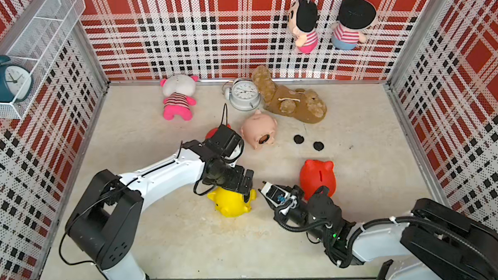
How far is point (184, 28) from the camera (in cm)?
109.9
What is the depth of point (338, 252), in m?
0.66
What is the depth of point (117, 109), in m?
1.15
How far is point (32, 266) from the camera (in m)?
0.84
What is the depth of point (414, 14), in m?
1.04
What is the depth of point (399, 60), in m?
1.19
